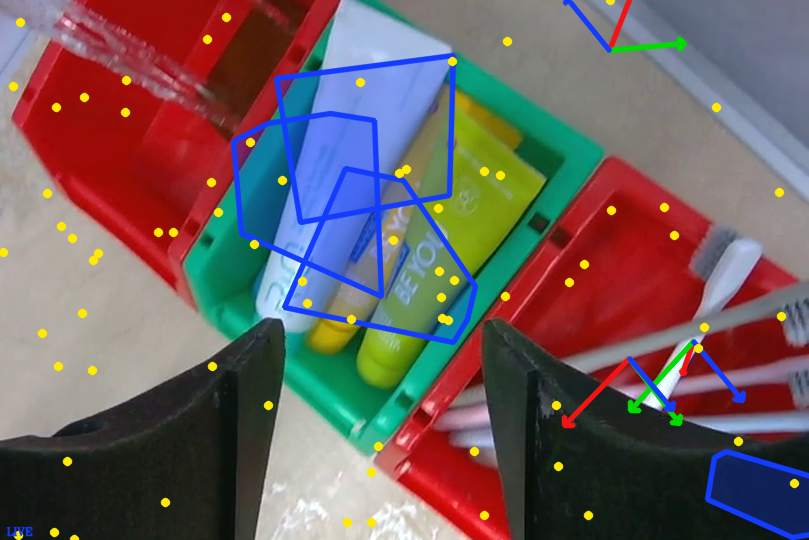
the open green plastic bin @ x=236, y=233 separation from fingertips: 11.4 centimeters
